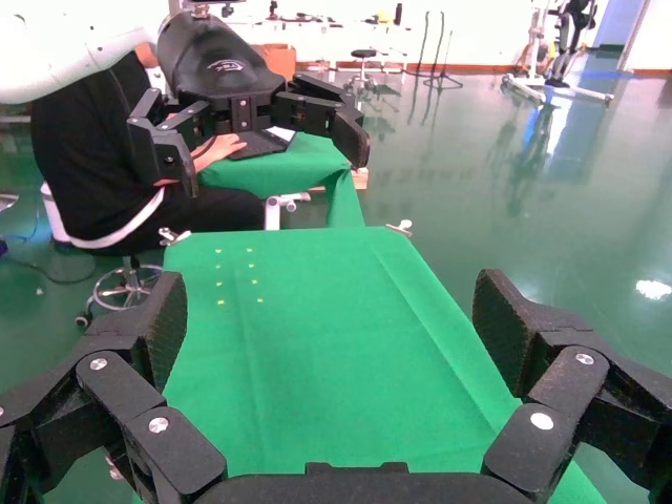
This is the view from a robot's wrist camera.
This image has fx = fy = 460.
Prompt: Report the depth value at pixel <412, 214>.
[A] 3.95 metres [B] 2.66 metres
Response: [B]

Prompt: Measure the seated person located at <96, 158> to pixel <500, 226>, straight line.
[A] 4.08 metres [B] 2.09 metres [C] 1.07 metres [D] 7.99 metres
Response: [B]

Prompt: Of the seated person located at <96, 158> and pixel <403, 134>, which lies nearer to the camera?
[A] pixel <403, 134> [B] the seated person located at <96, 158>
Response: [B]

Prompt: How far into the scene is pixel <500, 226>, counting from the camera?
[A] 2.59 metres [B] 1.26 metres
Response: [A]

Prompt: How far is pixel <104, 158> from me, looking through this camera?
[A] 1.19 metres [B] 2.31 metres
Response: [A]

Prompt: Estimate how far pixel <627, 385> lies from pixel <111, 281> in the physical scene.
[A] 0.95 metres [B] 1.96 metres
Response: [B]

